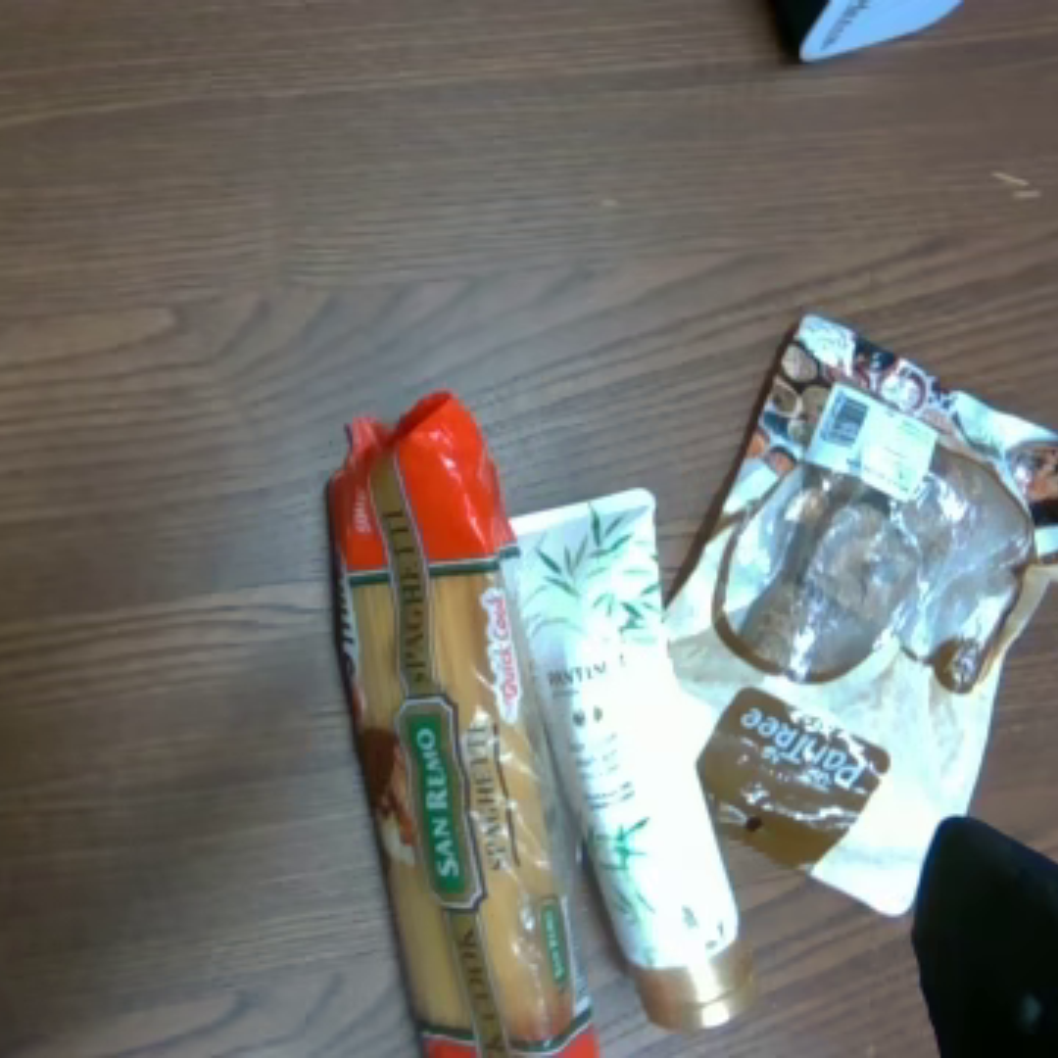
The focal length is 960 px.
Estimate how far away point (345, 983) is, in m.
0.39
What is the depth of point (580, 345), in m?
0.42
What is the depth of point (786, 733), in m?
0.42
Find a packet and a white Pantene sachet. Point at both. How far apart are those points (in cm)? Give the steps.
Packet: pixel (912, 512), depth ≈ 42.2 cm
White Pantene sachet: pixel (586, 583), depth ≈ 37.9 cm
Gap across the image ≈ 15.6 cm
Depth gap = 42.2 - 37.9 = 4.3 cm
Distance = sqrt(gap across the image^2 + depth gap^2) = sqrt(15.6^2 + 4.3^2) = 16.2 cm
